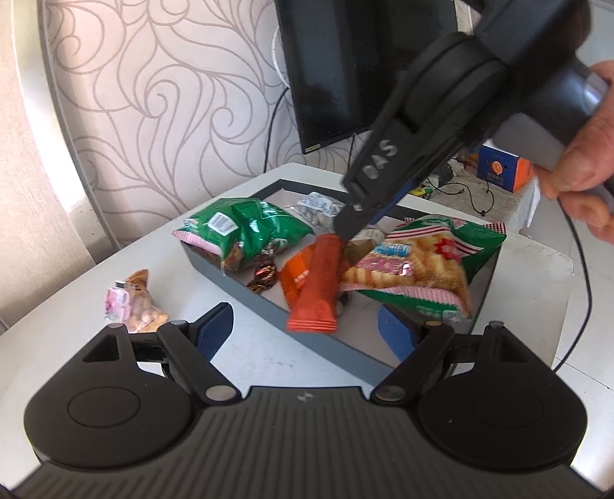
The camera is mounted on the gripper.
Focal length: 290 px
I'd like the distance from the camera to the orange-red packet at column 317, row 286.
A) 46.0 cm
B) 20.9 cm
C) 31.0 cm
B
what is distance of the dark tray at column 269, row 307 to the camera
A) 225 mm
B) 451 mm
A
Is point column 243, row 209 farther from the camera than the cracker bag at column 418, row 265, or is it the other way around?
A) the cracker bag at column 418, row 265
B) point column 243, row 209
B
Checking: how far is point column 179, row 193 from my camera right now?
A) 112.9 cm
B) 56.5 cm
B
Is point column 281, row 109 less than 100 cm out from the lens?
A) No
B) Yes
B
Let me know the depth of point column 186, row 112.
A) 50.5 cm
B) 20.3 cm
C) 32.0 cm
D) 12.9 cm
A
